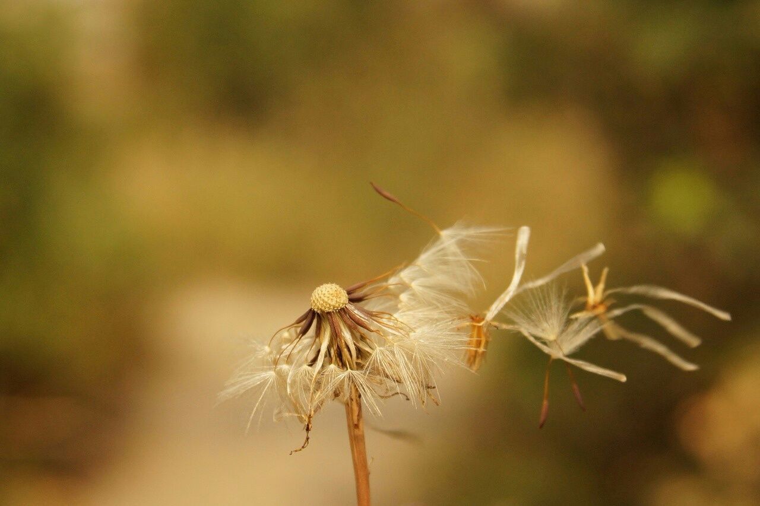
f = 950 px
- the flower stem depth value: 12.6 centimetres
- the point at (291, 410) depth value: 13.9 centimetres
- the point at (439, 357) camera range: 13.4 centimetres
